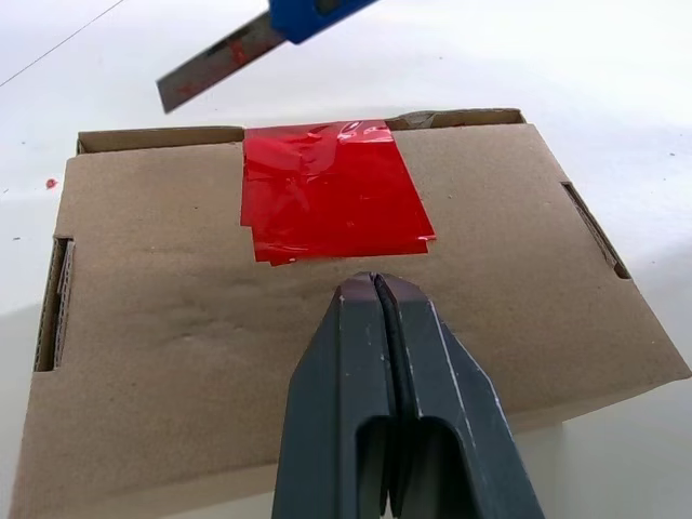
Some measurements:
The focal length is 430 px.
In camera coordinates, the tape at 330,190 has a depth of 12.2 cm.
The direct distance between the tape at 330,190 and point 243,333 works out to 4.8 cm.
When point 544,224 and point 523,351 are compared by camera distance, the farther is point 544,224.
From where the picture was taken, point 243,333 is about 9.7 cm away.
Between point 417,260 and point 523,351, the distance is 3.4 cm.
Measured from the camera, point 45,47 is 26.5 cm away.
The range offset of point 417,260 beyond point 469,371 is 4.7 cm.
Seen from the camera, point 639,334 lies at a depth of 10.3 cm.
